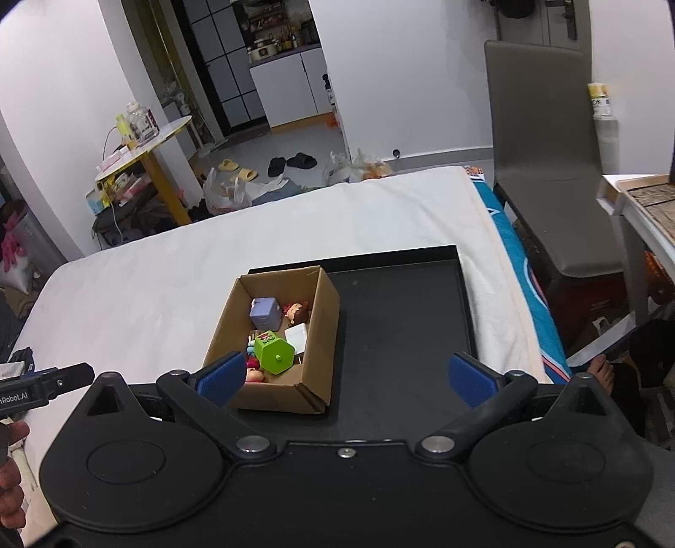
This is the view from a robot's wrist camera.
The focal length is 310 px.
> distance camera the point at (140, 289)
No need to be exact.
71cm
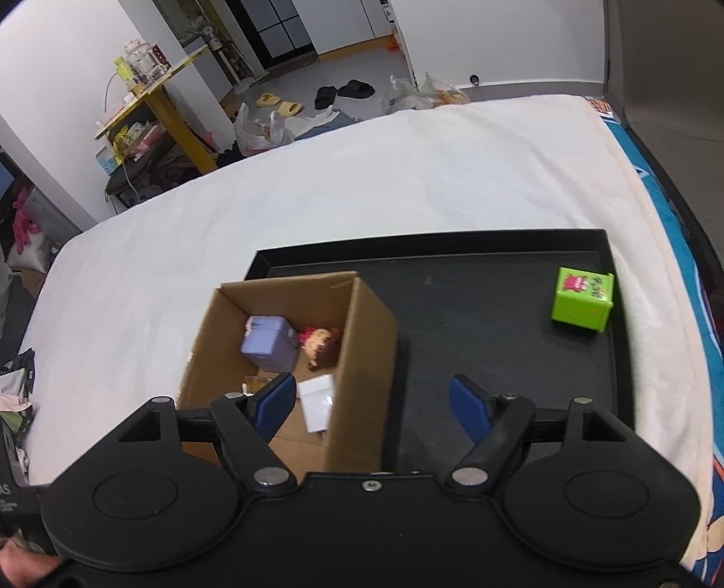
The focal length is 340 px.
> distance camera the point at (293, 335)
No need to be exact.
31cm
